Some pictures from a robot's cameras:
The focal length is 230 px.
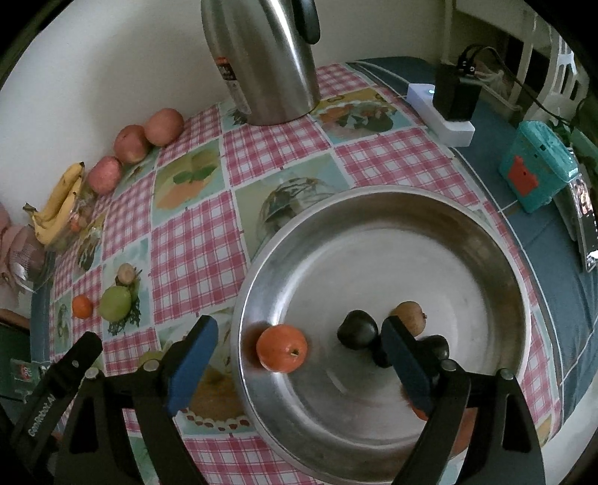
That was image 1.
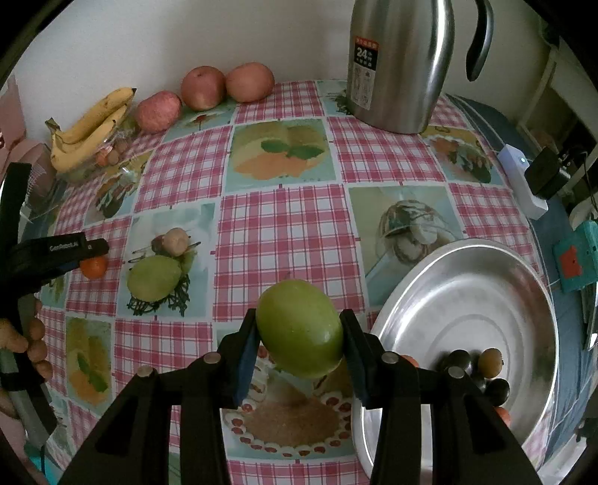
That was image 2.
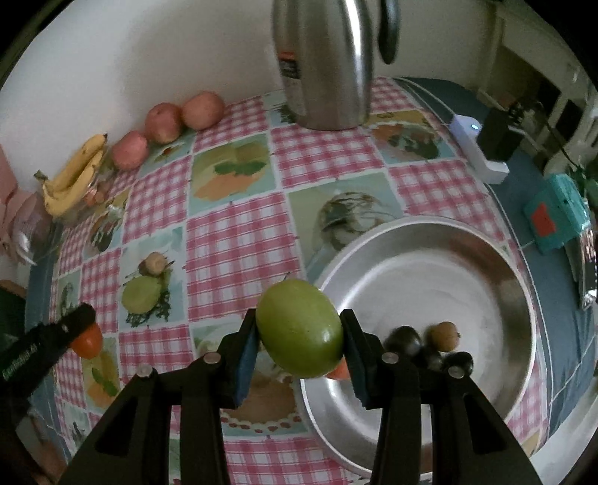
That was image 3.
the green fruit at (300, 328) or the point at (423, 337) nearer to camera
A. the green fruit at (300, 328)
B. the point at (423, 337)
A
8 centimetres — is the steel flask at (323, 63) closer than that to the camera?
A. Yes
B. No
B
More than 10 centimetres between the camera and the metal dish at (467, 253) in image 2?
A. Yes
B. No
A
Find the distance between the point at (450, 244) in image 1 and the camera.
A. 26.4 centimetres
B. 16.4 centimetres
B
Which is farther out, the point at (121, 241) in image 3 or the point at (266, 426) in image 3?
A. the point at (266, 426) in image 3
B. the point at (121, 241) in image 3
B
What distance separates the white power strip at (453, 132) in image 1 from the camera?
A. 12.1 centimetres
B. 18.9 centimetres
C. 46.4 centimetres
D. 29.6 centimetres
B
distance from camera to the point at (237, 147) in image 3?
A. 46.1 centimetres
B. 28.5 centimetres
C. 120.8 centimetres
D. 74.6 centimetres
B
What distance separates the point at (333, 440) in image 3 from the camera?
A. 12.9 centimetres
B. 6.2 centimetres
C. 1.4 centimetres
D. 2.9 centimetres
A
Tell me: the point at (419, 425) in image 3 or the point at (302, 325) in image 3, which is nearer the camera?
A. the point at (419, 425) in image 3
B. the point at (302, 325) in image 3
A
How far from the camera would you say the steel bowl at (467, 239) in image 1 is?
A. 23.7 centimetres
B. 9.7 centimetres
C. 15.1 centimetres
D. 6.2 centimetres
C
